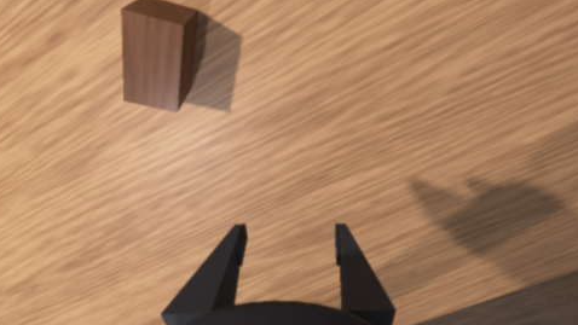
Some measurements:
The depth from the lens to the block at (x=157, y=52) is 0.192 m.
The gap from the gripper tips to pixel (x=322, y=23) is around 0.136 m.
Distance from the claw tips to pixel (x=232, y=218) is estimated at 0.185 m.
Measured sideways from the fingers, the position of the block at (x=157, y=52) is 0.075 m to the left.
